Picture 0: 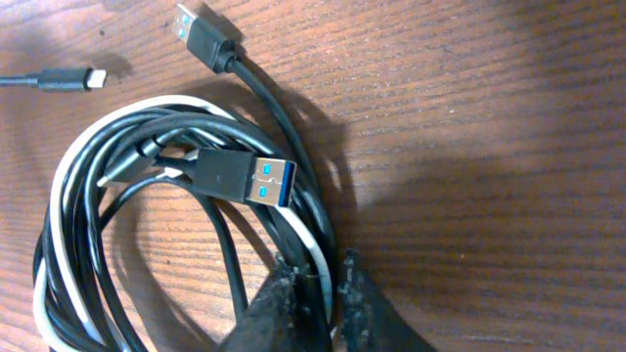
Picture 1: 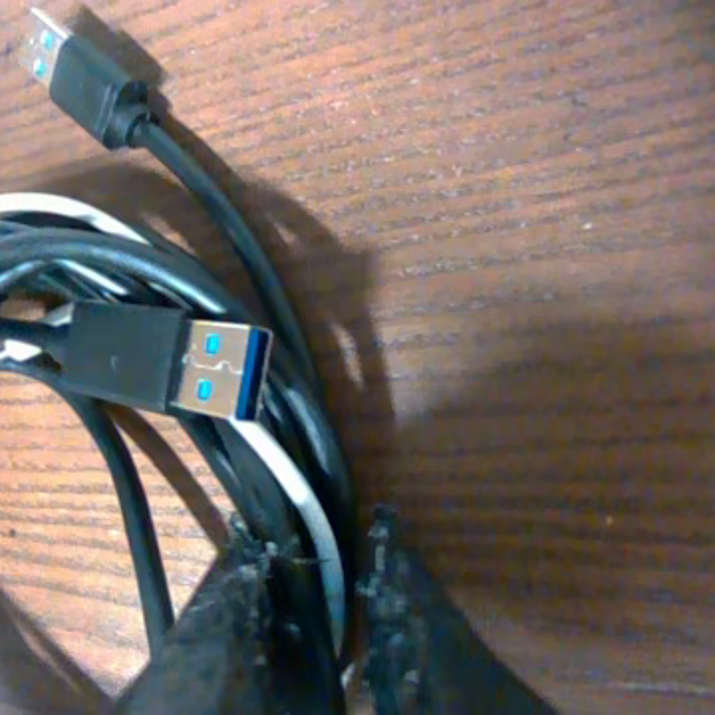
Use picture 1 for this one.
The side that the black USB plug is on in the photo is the left.
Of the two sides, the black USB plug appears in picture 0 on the left.
